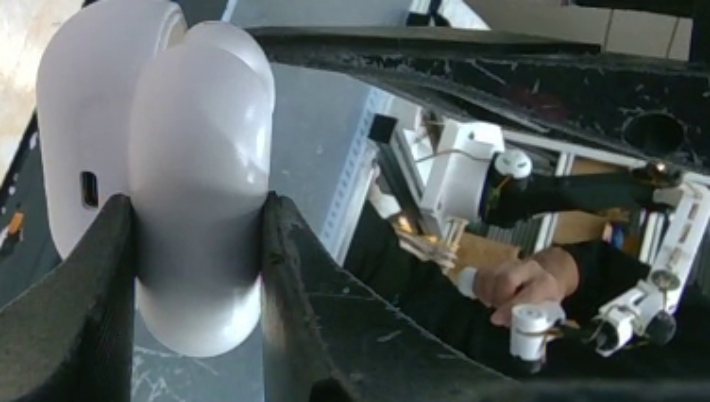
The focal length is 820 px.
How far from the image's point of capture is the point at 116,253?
11.3cm

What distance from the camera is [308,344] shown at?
90 mm

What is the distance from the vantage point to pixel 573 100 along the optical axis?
6.17 inches

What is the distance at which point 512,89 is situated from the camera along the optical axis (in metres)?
0.157

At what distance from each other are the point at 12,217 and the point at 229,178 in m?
0.256

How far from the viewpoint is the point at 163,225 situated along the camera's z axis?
133mm

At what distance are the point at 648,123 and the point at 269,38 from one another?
0.231 ft

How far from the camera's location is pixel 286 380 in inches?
4.28

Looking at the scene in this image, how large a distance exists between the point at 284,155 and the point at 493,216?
564 mm

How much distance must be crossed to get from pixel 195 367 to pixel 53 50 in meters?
0.470

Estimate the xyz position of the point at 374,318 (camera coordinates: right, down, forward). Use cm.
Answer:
(0.2, 1.3, 9.8)

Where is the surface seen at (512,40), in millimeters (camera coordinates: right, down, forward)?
(29, -30, 159)

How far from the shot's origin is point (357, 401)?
68 millimetres

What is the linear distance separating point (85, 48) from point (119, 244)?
0.125 feet

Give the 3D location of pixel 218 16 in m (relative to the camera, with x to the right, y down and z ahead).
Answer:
(-0.082, -0.110, 0.475)

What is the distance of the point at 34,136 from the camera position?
0.348 metres

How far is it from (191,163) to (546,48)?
7.2cm

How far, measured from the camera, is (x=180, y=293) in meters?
0.141
